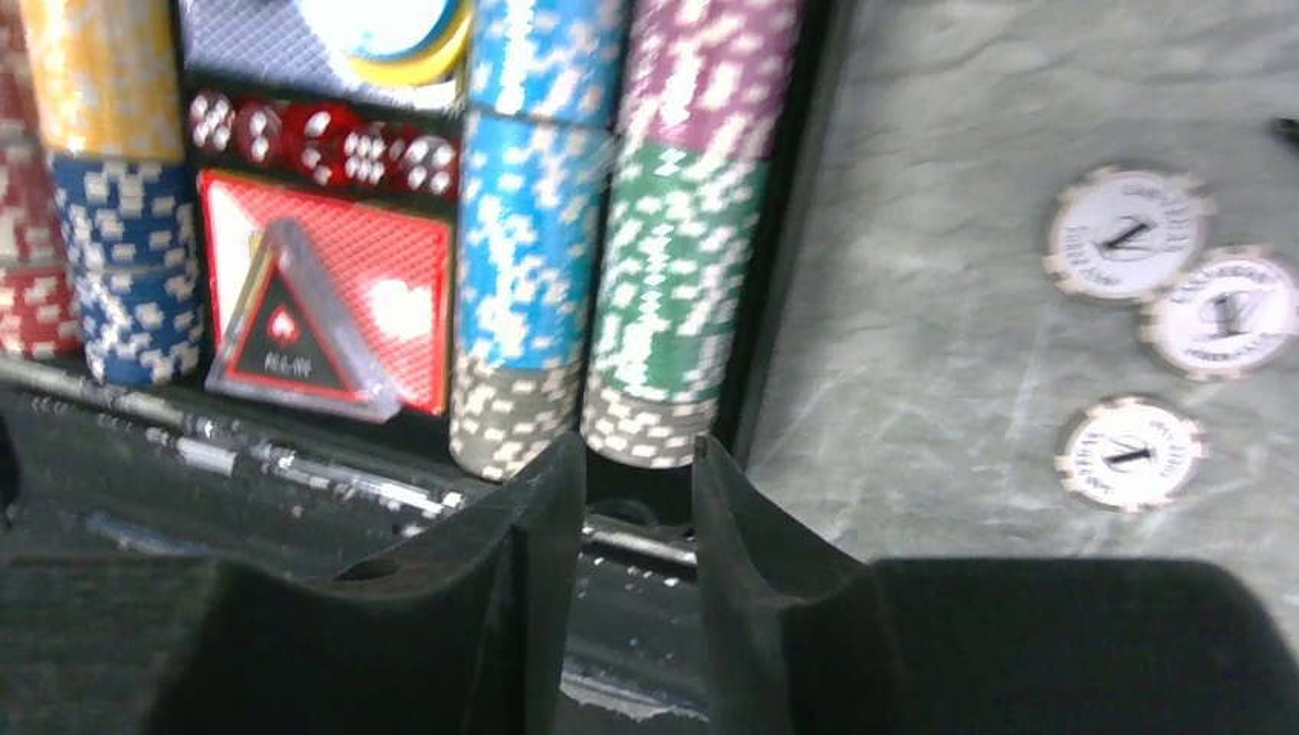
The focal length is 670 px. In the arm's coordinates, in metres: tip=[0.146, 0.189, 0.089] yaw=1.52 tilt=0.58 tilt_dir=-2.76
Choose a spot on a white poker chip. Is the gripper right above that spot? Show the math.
White poker chip: at (1134, 450)
Going straight down, the gripper lands at: (677, 387)
Offset right in the picture ≈ 0.134 m
Offset up in the picture ≈ -0.026 m
Picture right, in the arm's axes = (cos(yaw), sin(yaw)) = (cos(1.52), sin(1.52)) = (0.051, 0.999)
Picture up, in the arm's axes = (-sin(yaw), cos(yaw)) = (-0.999, 0.051)
Move = offset right × picture right + offset up × picture up = 0.134 × (0.051, 0.999) + (-0.026) × (-0.999, 0.051) = (0.033, 0.133) m
New position = tip + move = (0.146, 0.189) + (0.033, 0.133) = (0.179, 0.322) m
Length of the move = √(0.033² + 0.133²) = 0.137 m
Lined up (within 0.02 m)? 0.137 ≥ 0.02, so no
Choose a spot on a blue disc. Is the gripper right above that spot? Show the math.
Blue disc: at (380, 31)
Going straight down, the gripper lands at: (677, 387)
Offset right in the picture ≈ -0.083 m
Offset up in the picture ≈ 0.092 m
Picture right, in the arm's axes = (cos(yaw), sin(yaw)) = (cos(1.52), sin(1.52)) = (0.051, 0.999)
Picture up, in the arm's axes = (-sin(yaw), cos(yaw)) = (-0.999, 0.051)
Move = offset right × picture right + offset up × picture up = -0.083 × (0.051, 0.999) + 0.092 × (-0.999, 0.051) = (-0.096, -0.078) m
New position = tip + move = (0.146, 0.189) + (-0.096, -0.078) = (0.050, 0.111) m
Length of the move = √((-0.096)² + (-0.078)²) = 0.124 m
Lined up (within 0.02 m)? 0.124 ≥ 0.02, so no
